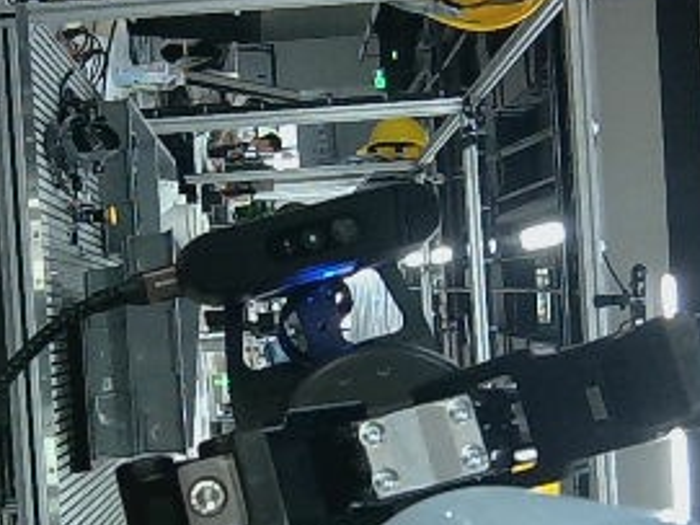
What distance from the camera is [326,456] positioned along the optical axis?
29.1 centimetres

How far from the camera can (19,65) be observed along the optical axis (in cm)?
196.4

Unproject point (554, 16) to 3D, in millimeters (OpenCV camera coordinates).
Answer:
(349, -422, 2147)

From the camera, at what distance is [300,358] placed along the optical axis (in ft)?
1.200

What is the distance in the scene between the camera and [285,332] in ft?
1.223

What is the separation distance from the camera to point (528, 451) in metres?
0.298

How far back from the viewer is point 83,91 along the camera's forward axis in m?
2.443

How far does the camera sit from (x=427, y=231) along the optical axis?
384 millimetres

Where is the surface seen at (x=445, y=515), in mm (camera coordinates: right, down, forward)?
(14, 37, 176)

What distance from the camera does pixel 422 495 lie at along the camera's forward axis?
11.48 inches

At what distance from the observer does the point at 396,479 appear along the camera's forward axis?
287mm

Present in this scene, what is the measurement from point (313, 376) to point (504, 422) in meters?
0.067

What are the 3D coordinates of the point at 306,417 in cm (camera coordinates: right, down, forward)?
(-1.1, 3.8, 29.4)

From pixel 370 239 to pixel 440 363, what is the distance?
0.160 ft
